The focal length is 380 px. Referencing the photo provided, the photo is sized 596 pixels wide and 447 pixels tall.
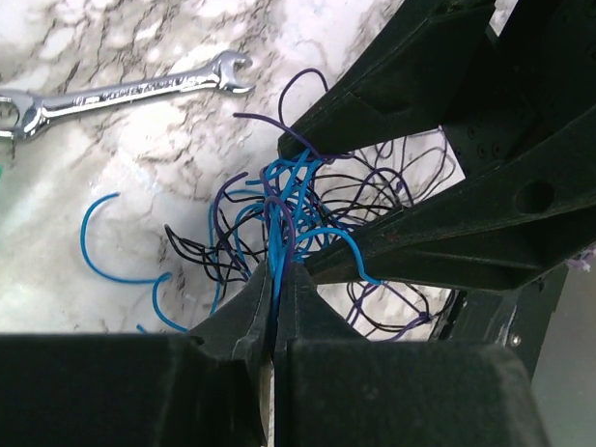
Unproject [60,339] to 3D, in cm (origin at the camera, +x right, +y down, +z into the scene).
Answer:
(-2.1, 1.0, 3.4)

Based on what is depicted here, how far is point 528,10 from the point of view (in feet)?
0.376

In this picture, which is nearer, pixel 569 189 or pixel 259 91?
pixel 569 189

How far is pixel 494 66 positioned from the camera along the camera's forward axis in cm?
13.2

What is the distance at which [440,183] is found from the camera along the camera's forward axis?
0.342m

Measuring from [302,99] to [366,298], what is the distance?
153 millimetres

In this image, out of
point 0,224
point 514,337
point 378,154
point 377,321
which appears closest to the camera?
point 0,224

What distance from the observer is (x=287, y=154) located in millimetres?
162

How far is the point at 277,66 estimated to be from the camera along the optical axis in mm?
268

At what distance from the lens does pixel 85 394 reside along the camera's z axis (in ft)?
0.100

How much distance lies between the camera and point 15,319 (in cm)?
17.3

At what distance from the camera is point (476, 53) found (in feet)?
0.457

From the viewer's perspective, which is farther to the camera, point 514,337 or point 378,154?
point 514,337

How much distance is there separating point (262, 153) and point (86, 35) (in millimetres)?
117

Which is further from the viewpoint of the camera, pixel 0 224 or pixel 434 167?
pixel 434 167

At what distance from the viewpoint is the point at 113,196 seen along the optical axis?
7.93 inches

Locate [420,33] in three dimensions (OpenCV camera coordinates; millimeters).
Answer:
(41, -63, 124)

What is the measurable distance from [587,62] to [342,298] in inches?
7.85

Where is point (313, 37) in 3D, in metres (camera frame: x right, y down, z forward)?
(0.012, -0.143, 0.288)

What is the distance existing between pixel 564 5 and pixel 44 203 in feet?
0.722

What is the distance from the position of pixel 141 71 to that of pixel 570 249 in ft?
0.732

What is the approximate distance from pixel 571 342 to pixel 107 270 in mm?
477

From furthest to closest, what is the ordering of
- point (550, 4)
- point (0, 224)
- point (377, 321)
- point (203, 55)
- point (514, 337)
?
point (514, 337) → point (377, 321) → point (203, 55) → point (0, 224) → point (550, 4)
